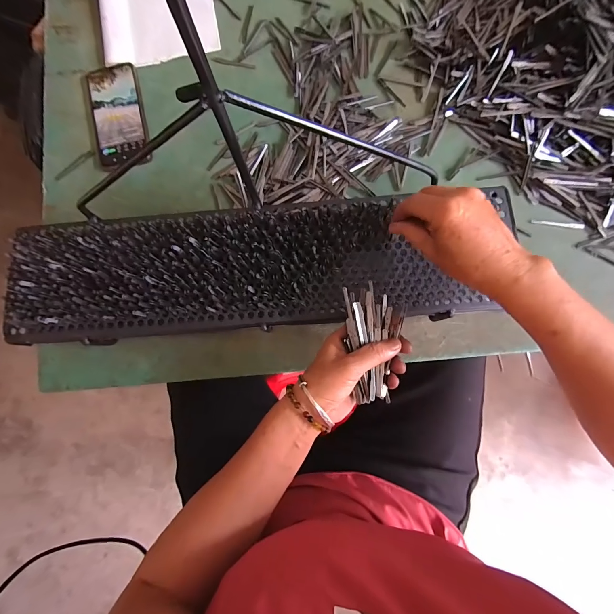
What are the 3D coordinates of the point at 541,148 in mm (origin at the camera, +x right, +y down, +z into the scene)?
(320, -216, 425)

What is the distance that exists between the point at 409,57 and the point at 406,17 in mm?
66

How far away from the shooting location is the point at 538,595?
0.20 m

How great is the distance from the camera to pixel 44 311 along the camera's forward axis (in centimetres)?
36.0

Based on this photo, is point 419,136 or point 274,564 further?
point 419,136

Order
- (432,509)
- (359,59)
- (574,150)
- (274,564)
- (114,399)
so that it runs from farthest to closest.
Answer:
(114,399) > (359,59) > (574,150) > (432,509) > (274,564)

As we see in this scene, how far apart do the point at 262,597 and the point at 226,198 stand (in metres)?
0.44

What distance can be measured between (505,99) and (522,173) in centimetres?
10.0

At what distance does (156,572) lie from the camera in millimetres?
265

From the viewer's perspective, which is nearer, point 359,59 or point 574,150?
point 574,150

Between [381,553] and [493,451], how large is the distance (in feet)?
3.10

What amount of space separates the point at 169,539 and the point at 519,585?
280 millimetres

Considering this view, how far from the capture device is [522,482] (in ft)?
3.08

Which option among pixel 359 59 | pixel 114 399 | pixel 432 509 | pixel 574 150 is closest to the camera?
pixel 432 509

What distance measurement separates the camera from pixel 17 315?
0.37 meters

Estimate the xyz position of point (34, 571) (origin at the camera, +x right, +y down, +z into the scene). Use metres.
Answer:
(-0.888, 0.862, 1.016)

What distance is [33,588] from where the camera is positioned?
3.357 ft

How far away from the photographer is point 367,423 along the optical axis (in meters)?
0.45

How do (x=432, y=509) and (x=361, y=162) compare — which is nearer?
(x=432, y=509)

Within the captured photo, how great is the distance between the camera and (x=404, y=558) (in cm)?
23.0

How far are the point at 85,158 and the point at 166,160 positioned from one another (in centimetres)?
12.1

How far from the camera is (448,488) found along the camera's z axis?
414mm

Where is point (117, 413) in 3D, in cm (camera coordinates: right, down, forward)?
(-63.7, 36.0, 104.9)
